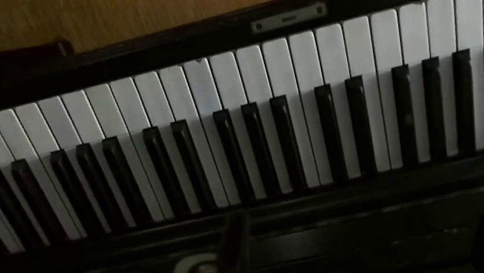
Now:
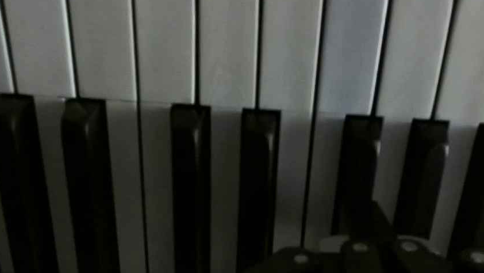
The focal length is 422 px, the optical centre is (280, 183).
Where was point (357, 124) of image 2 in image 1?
[218, 114]
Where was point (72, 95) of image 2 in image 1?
[103, 138]
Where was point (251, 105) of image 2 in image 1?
[173, 120]
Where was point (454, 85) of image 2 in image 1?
[250, 87]
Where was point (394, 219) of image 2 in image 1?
[253, 150]
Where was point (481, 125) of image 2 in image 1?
[270, 99]
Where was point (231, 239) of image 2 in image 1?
[187, 179]
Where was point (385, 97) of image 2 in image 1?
[225, 100]
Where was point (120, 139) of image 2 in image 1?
[127, 150]
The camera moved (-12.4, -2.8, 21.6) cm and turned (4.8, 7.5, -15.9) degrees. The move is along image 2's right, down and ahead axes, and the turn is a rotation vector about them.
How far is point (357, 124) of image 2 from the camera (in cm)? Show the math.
Match in image 1: (218, 114)
Lens distortion: small
With the camera's turn undone = (218, 114) rotated by (-4.8, -7.5, 15.9) degrees = (179, 126)
Parallax in x = 179 - 357 = -178 px
Pixels from centre = 179 - 280 = -101 px
Depth = (focal length * move right - pixels from centre * move ahead) / parallax = (422 * (-12.4) - (-101) * 21.6) / (-178) = (-5232.8 - (-2181.6)) / (-178) = -3051.2 / (-178) = 17.1 cm
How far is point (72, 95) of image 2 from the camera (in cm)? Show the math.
Match in image 1: (103, 138)
Lens distortion: small
With the camera's turn undone = (103, 138) rotated by (-4.8, -7.5, 15.9) degrees = (53, 114)
Parallax in x = 53 - 72 = -19 px
Pixels from centre = 53 - 280 = -227 px
Depth = (focal length * move right - pixels from centre * move ahead) / parallax = (422 * (-12.4) - (-227) * 21.6) / (-19) = (-5232.8 - (-4903.2)) / (-19) = -329.6 / (-19) = 17.3 cm
